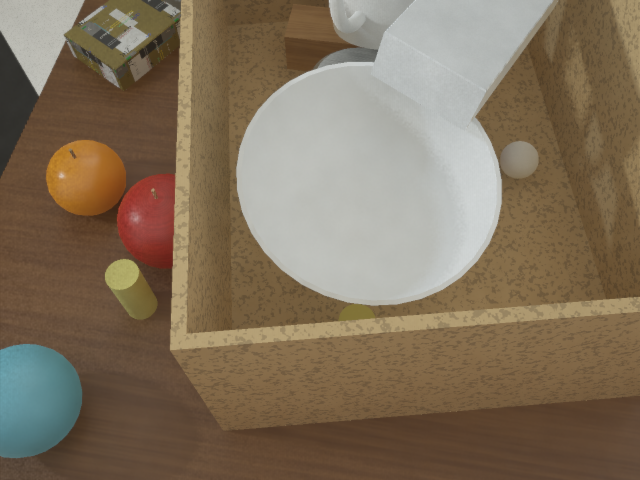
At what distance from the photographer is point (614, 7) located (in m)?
0.45

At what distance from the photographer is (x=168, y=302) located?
511 millimetres

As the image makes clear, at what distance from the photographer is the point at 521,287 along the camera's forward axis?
19.99 inches

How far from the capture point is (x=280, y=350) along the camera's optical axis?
326mm

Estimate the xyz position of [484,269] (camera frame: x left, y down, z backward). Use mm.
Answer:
(-129, 23, -516)

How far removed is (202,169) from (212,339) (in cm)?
13.4

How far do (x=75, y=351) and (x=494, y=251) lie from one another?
1.087 feet

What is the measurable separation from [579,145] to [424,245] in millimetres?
193

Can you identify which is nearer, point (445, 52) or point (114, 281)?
point (445, 52)

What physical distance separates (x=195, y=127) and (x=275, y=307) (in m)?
0.17

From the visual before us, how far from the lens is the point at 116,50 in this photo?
1.969 ft

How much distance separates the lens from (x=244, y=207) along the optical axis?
0.39m

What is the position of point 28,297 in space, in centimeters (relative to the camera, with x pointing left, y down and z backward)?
(22.8, 4.5, -51.6)

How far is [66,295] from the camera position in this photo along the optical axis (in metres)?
0.52

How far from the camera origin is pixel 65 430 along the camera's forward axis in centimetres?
43.1

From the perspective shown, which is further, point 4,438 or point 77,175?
point 77,175

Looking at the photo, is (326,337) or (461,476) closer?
(326,337)
